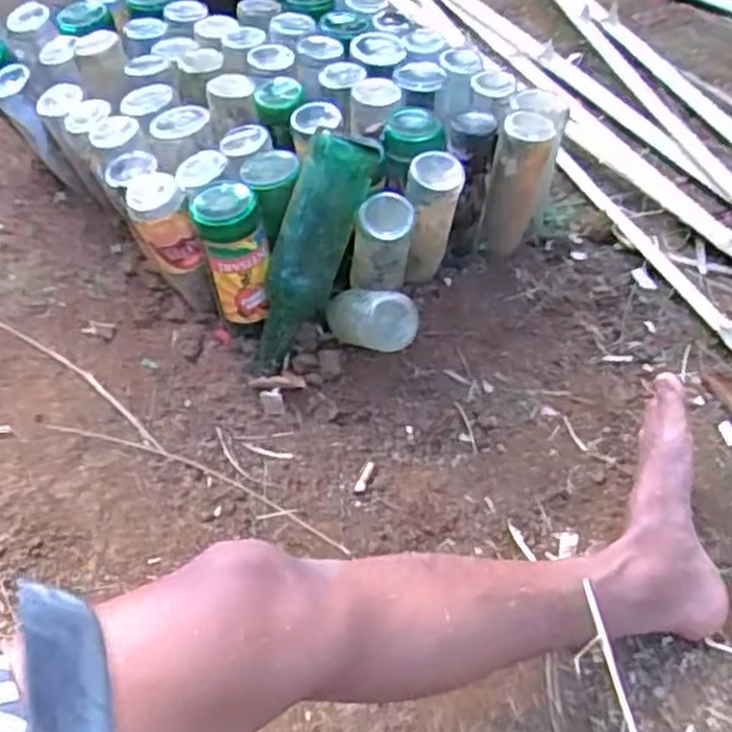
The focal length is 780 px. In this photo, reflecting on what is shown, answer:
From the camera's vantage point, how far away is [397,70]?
963 mm

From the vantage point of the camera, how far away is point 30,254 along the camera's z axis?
41.88 inches

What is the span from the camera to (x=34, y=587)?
366 millimetres

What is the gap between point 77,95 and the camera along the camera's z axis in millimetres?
962

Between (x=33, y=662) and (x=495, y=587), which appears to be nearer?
(x=33, y=662)

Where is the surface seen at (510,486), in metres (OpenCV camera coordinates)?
(0.152, 0.127, 0.827)

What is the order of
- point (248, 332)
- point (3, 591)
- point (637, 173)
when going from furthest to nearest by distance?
point (637, 173)
point (248, 332)
point (3, 591)

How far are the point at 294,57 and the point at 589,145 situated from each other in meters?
0.463

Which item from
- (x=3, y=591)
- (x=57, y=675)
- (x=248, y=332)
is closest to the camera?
(x=57, y=675)

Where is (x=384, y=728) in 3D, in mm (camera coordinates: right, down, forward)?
(16, 318, 688)

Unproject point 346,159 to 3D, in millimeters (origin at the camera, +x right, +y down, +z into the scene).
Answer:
(-20, -211, 798)

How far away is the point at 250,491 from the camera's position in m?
0.821

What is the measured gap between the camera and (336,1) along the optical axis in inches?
42.18

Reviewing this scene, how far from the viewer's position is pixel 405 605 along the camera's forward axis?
1.871 ft

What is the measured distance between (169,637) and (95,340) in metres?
0.580

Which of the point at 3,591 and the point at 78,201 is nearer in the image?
the point at 3,591

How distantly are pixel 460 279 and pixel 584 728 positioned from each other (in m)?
0.518

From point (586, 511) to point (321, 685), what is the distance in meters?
0.398

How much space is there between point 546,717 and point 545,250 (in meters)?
0.583

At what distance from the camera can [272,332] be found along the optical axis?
2.940ft

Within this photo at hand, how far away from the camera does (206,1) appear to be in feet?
3.554

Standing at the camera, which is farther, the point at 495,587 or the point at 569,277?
the point at 569,277
